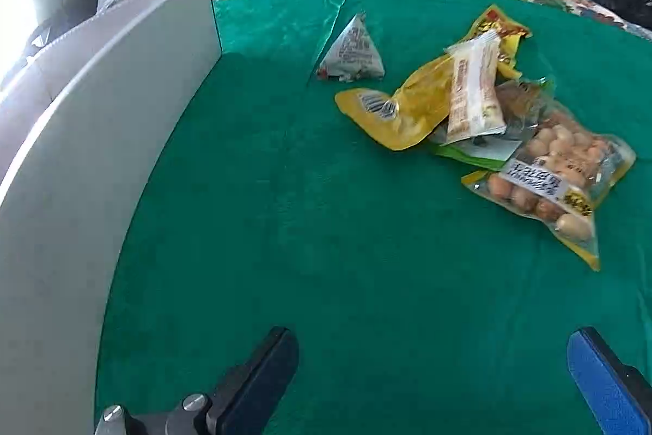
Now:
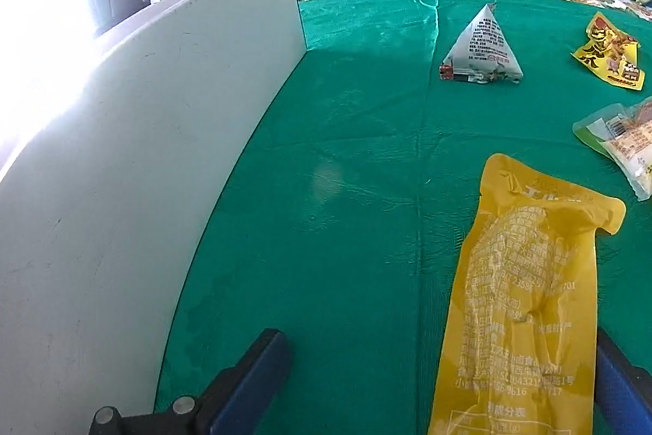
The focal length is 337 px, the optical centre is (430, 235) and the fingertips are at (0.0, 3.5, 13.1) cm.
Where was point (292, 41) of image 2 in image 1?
[206, 50]
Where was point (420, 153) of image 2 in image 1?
[285, 145]
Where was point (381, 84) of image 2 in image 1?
[270, 86]
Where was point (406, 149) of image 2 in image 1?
[276, 144]
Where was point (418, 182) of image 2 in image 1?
[279, 169]
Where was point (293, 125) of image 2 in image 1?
[202, 124]
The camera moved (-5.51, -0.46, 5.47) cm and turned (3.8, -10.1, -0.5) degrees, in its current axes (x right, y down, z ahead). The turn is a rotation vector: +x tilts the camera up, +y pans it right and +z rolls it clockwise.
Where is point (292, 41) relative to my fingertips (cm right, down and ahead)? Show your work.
Match in image 1: (206, 50)
Lens distortion: too large to triangulate
Depth ~ 22.9 cm
Right of the camera ~ -11.5 cm
Down from the camera ~ -16.2 cm
Offset = (right, down, depth) - fingertips = (-11.5, -16.2, 22.9) - (0.0, 3.5, 13.1) = (-11.5, -19.7, 9.8) cm
Would closing now pinch that exact spot? no
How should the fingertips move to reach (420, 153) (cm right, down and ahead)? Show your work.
Match in image 1: (285, 145)
Lens distortion: too large to triangulate
Depth ~ 17.2 cm
Right of the camera = (x - centre x) * depth / focal length = (420 - 430) * 17.2 / 337 = -0.5 cm
Down from the camera = (y - centre y) * depth / focal length = (153 - 235) * 17.2 / 337 = -4.2 cm
Offset = (right, down, depth) - fingertips = (-0.5, -4.2, 17.2) - (0.0, 3.5, 13.1) = (-0.5, -7.7, 4.1) cm
Would closing now pinch that exact spot? no
